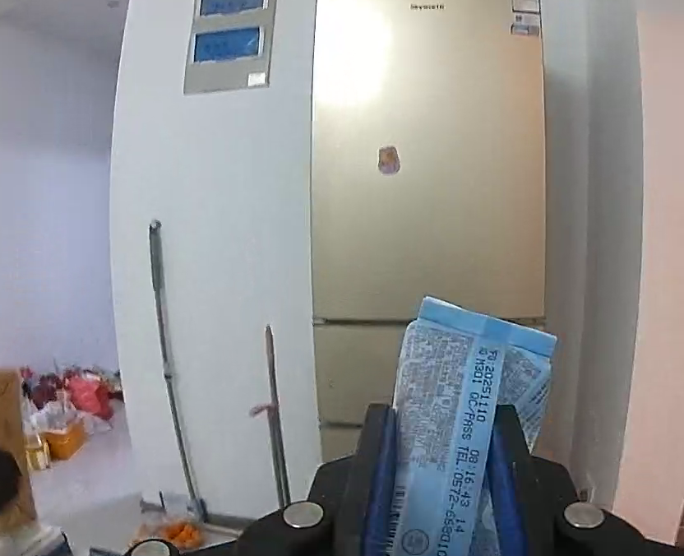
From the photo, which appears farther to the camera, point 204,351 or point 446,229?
point 204,351

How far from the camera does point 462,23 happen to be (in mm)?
1012

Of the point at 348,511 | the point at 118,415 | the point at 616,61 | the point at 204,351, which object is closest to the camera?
the point at 348,511

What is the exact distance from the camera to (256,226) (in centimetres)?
168.1

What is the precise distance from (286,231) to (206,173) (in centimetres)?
36.1

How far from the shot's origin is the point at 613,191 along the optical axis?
4.103 feet

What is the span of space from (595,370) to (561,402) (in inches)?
9.49

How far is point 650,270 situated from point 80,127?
3570mm

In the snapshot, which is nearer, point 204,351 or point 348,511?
point 348,511

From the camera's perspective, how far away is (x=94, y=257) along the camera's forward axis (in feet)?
11.182

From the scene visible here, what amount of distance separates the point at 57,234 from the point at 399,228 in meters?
2.886

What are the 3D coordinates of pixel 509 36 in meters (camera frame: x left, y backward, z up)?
(-0.355, -0.997, 0.547)

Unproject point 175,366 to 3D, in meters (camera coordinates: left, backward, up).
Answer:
(0.628, -1.797, -0.320)

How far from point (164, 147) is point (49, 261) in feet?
6.181

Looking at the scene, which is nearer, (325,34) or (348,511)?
(348,511)

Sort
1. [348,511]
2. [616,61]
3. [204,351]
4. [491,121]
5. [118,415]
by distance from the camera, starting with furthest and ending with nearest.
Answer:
1. [118,415]
2. [204,351]
3. [616,61]
4. [491,121]
5. [348,511]

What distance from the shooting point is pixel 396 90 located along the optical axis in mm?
1055

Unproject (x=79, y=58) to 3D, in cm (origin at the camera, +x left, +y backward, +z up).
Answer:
(196.6, -306.1, 154.9)

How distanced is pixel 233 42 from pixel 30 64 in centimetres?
204.6

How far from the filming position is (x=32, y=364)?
2.815 meters

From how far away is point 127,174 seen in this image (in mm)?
1755

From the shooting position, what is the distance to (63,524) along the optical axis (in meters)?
1.740

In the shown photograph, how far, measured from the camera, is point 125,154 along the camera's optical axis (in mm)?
1749
